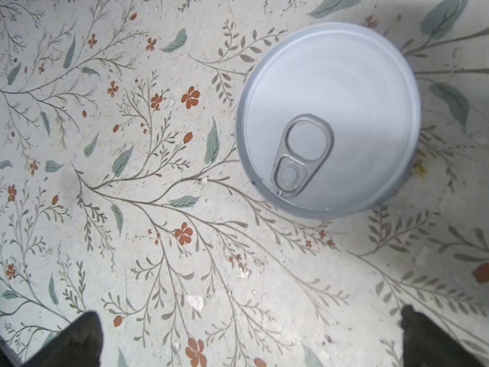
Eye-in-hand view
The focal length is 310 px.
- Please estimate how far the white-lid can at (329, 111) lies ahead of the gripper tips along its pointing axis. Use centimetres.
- 5.6 cm
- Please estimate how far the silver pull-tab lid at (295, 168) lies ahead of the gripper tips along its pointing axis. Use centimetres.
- 5.0 cm
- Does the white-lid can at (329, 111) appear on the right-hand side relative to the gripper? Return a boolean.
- true
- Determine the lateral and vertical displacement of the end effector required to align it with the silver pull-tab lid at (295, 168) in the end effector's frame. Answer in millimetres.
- right by 19 mm; up by 25 mm
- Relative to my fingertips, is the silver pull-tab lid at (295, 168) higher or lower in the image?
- higher
